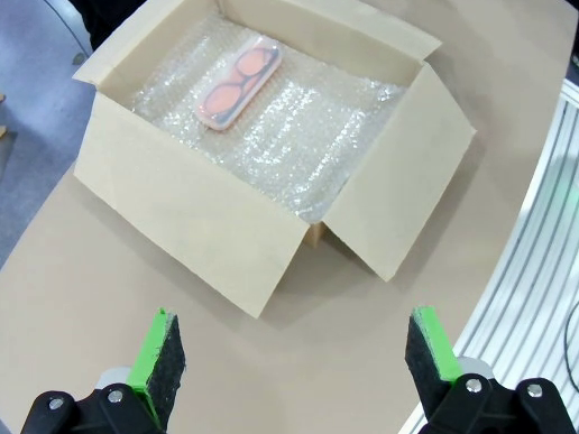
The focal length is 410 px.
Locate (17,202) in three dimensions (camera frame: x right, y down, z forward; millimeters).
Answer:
(-1262, -62, 1598)

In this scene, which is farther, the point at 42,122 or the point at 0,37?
the point at 0,37

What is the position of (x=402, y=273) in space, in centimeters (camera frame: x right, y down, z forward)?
(14.0, 7.0, 49.0)

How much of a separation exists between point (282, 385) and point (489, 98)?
19.92 inches

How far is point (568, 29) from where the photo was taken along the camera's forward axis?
0.596 m

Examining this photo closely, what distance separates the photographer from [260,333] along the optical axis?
479 mm

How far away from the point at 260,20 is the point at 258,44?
0.039 metres

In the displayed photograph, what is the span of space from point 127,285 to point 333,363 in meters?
0.284

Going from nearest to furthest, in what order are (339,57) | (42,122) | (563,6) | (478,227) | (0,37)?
(478,227), (339,57), (563,6), (42,122), (0,37)

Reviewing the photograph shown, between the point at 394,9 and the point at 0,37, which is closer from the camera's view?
the point at 394,9

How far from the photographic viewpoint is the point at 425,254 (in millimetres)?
495

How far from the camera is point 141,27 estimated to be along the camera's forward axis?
53.2 centimetres

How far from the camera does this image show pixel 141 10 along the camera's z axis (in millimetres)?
580

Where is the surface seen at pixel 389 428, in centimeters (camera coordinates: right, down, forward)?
(12.1, 25.4, 43.3)

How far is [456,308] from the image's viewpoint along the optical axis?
471mm

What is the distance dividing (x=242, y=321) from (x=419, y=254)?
0.769 ft

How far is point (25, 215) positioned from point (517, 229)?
6.063 feet

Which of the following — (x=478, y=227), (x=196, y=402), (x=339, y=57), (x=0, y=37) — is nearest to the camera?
(x=196, y=402)

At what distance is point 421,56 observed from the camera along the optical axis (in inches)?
18.70

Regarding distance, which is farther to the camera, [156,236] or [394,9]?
[394,9]

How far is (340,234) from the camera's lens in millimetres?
412

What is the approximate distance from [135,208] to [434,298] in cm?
39.0

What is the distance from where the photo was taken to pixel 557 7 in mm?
614
